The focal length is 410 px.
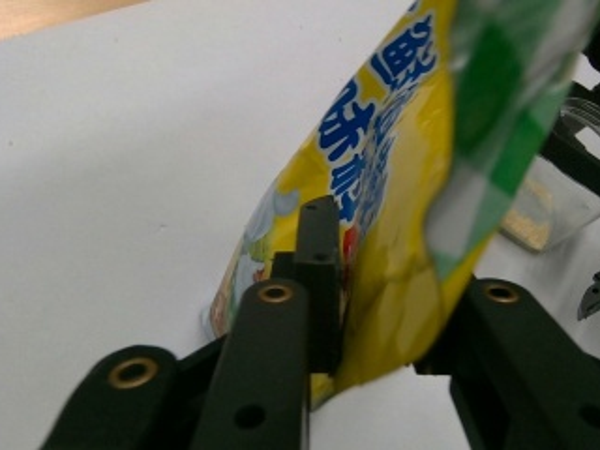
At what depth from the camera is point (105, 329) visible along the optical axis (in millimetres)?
187

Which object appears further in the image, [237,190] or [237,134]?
[237,134]

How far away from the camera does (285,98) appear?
0.970 ft

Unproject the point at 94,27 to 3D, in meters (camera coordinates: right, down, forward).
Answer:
(-0.140, -0.135, 0.283)

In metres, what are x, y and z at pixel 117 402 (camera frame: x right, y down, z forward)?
(-0.024, 0.023, 0.055)

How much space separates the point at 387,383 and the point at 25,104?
25.3 cm

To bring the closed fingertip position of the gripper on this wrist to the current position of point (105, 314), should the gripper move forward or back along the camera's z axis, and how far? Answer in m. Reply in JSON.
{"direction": "forward", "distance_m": 0.080}

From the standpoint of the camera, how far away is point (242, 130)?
27.0cm

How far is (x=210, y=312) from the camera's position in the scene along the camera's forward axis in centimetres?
19.9

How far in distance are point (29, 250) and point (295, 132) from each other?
0.169m

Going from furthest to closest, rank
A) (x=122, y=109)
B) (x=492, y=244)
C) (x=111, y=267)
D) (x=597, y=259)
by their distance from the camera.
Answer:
(x=597, y=259)
(x=492, y=244)
(x=122, y=109)
(x=111, y=267)

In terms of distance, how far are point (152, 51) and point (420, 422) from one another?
0.938 feet

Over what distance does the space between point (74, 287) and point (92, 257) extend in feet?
0.055

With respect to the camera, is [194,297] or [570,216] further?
[570,216]

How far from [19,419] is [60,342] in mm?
31

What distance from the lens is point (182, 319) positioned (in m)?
0.198

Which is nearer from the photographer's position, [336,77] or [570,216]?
[570,216]

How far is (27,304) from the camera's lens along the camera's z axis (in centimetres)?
18.4

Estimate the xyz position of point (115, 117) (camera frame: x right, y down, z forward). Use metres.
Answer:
(-0.110, -0.065, 0.249)

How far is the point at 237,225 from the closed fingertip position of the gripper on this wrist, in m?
0.132

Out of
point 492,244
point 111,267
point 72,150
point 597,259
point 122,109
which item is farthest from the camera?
point 597,259

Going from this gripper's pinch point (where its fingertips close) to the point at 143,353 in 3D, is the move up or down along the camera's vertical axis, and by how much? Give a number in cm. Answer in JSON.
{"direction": "down", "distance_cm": 1.8}

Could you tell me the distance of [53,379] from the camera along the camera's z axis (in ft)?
0.564

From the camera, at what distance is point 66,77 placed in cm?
25.5

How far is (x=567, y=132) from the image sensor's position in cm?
22.3

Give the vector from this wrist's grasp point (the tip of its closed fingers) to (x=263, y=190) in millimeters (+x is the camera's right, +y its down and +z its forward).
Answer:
(-38, -23, 139)

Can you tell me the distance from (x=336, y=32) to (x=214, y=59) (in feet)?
0.396
